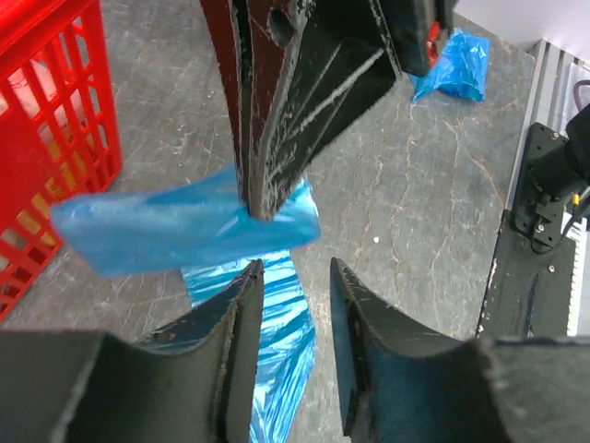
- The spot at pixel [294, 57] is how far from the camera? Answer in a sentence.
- The image puts the spot at pixel [294, 57] at a depth of 10.0 cm.
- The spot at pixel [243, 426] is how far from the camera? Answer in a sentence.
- The image puts the spot at pixel [243, 426] at a depth of 9.5 cm.
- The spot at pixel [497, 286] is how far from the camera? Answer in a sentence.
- The image puts the spot at pixel [497, 286] at a depth of 44.5 cm.
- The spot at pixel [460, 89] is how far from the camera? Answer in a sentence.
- The image puts the spot at pixel [460, 89] at a depth of 53.1 cm.
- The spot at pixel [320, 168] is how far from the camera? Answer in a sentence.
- The image puts the spot at pixel [320, 168] at a depth of 44.5 cm.
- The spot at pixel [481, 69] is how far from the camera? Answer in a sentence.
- The image puts the spot at pixel [481, 69] at a depth of 53.8 cm.
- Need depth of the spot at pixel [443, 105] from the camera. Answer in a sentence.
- Measured from the camera, the spot at pixel [443, 105] is 53.2 cm away.
